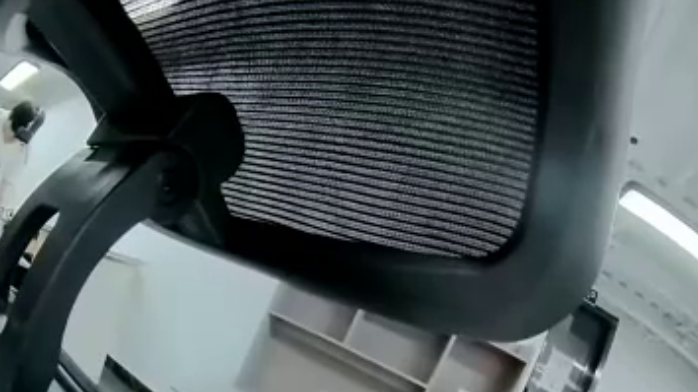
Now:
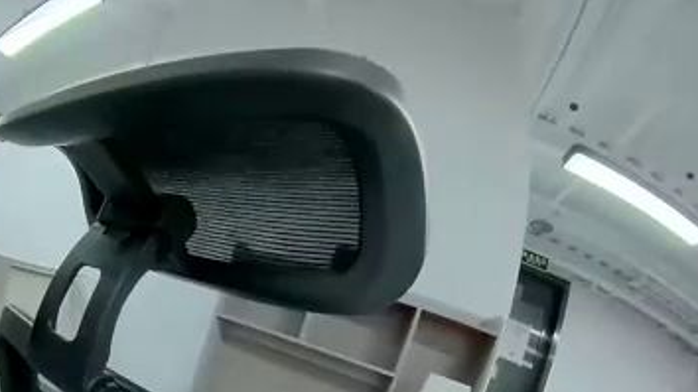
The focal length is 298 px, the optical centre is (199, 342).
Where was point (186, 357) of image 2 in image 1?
[236, 349]
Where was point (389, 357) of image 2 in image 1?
[425, 369]
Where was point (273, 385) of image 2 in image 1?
[313, 383]
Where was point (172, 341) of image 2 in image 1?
[224, 332]
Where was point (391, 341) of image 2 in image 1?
[429, 355]
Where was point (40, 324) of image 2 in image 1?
moved
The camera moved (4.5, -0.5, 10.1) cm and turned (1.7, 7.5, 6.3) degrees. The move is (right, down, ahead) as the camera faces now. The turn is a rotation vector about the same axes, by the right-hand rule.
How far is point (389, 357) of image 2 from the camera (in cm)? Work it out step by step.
In image 1: (425, 369)
Lens distortion: too large to triangulate
Estimated depth ≈ 85.0 cm
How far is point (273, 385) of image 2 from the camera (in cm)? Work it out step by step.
In image 1: (313, 383)
Lens distortion: small
With the camera's turn undone = (313, 383) rotated by (-1.7, -7.5, -6.3) degrees = (275, 380)
Shift in y = 380 - 385 = -5 px, too small to triangulate
Estimated depth ≈ 107.7 cm
